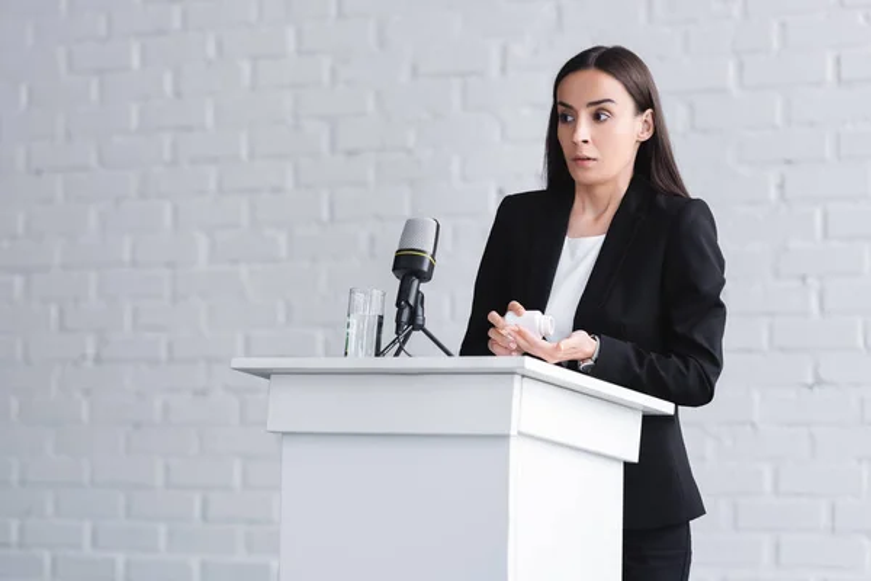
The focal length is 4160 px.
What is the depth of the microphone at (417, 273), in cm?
778.1
